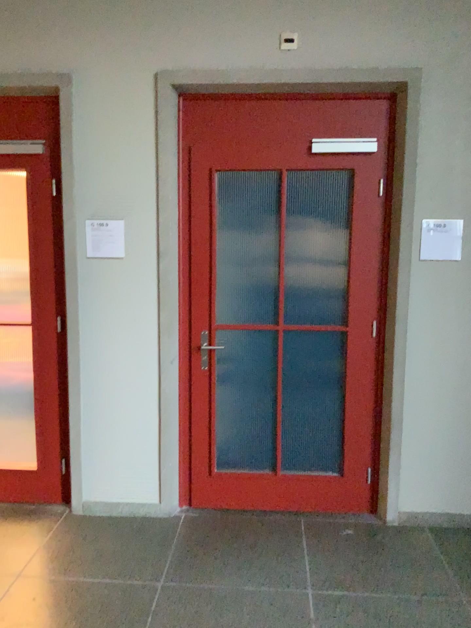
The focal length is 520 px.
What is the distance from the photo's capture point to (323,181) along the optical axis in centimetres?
287

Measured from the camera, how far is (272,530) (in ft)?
9.51

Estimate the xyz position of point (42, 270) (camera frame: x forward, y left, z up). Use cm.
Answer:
(301, 111, 21)

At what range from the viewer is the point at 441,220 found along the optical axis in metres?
2.77

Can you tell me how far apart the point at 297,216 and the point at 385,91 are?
0.79 metres

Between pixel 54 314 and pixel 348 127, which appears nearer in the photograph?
pixel 348 127

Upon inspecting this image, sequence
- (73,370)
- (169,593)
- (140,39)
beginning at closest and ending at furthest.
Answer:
(169,593)
(140,39)
(73,370)

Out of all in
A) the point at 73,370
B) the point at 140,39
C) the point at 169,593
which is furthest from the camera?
the point at 73,370

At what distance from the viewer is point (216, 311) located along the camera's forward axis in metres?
3.17

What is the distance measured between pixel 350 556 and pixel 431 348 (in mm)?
1171

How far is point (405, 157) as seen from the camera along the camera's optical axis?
2.77 metres

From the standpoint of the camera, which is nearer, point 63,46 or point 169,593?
point 169,593

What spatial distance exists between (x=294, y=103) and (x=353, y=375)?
154cm

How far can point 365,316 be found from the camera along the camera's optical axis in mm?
2916

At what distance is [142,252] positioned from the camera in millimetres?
2893

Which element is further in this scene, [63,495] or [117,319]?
[63,495]

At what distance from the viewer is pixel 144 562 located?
8.55 feet

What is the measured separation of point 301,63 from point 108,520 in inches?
107

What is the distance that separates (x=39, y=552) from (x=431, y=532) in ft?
6.89

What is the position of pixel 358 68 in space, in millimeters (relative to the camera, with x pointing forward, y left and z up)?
(2713, -642, 1238)

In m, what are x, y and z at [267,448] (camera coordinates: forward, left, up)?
(3.06, -0.19, -0.83)

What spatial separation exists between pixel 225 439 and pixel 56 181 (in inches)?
69.9

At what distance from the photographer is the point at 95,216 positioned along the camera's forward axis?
2891 millimetres
